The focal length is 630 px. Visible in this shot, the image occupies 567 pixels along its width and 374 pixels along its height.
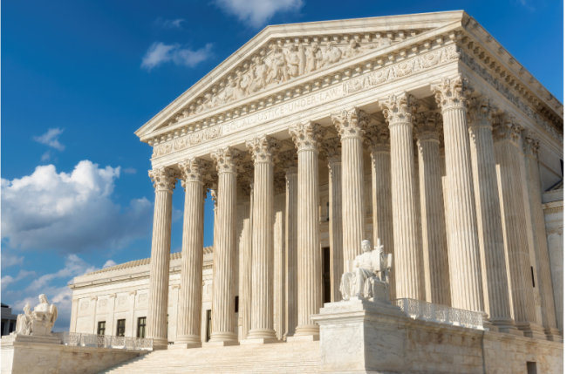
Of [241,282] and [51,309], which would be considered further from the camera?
[241,282]

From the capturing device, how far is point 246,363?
27.7 meters

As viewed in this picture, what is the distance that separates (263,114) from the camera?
36.1m

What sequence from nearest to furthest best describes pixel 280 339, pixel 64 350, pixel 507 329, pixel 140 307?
pixel 507 329, pixel 64 350, pixel 280 339, pixel 140 307

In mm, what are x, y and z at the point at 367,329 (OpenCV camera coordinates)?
(2725, 4631, 20234)

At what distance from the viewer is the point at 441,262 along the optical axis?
97.6 feet

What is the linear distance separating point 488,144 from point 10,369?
81.5 feet

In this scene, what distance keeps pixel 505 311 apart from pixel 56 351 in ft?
70.2

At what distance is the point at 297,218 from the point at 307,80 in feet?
25.1

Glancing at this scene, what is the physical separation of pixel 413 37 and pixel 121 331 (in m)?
35.8

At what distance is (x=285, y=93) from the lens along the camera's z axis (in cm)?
3494

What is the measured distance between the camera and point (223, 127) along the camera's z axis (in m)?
37.9

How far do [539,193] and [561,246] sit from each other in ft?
10.3

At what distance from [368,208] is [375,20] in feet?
40.2

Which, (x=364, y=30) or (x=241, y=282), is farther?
(x=241, y=282)

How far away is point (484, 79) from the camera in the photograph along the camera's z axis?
3023cm

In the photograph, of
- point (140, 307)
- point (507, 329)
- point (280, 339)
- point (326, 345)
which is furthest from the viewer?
point (140, 307)

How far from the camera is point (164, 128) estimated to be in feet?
134

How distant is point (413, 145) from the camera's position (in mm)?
33156

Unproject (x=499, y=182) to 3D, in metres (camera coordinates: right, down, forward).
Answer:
(10.91, -0.22, 31.58)

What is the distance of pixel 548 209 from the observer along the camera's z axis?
33.6m

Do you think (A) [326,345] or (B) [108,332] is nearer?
(A) [326,345]

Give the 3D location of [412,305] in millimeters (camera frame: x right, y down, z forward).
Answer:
(4695, 4329, 22812)
